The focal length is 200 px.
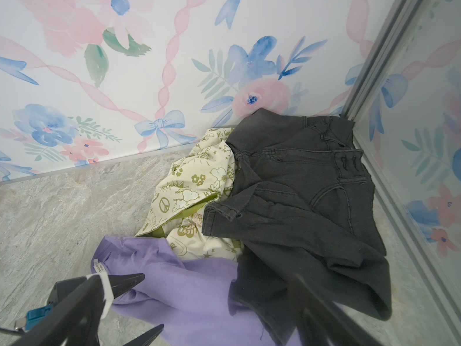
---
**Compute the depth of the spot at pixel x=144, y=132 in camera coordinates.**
~53.1 cm

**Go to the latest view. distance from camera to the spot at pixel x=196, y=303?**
~26.3 cm

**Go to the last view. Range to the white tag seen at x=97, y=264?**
~39.9 cm

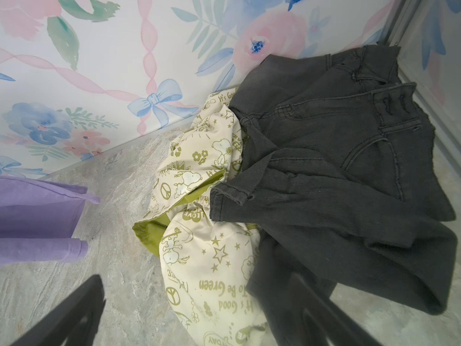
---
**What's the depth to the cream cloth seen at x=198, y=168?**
~32.9 cm

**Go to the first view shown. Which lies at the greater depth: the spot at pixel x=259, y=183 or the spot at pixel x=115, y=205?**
the spot at pixel x=115, y=205

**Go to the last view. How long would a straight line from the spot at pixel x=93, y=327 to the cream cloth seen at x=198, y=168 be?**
~26.6 cm

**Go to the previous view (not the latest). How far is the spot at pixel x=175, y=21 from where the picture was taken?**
~34.7 cm

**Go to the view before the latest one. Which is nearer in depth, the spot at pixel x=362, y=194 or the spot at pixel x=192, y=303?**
the spot at pixel x=192, y=303

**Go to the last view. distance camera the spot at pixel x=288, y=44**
~42.9 cm

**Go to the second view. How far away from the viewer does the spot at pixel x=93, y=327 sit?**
~7.0 cm

